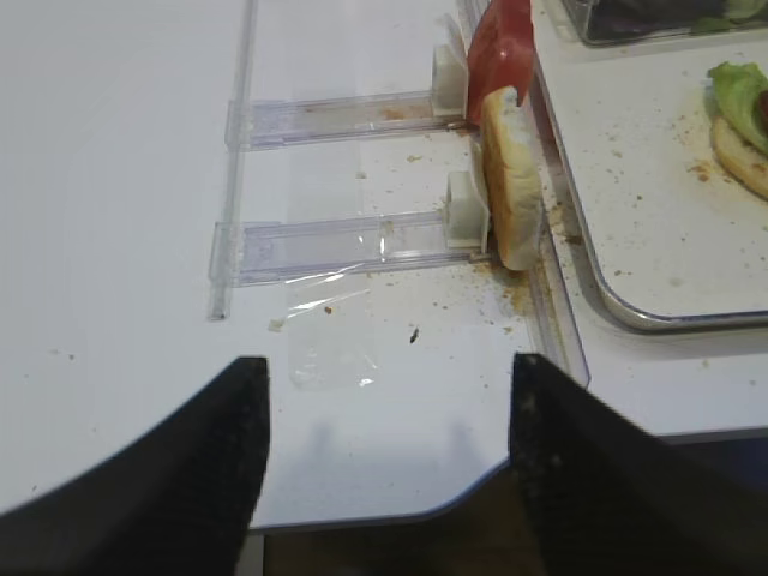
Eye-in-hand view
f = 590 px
How far should I advance the hand so its fingertips are level with the tomato slice located at (x=498, y=54)?
A) 26mm
B) 55mm
C) 116mm
D) 242mm
Answer:
D) 242mm
In the eye-in-hand camera, how far vertically is the tomato slice located at (x=498, y=54) from the gripper's approach line?
A) down 57mm
B) up 57mm
Answer:
B) up 57mm
Estimate the left/right move needed to align the gripper with the tomato slice located at (x=498, y=54).
A) right 64mm
B) left 64mm
Answer:
A) right 64mm
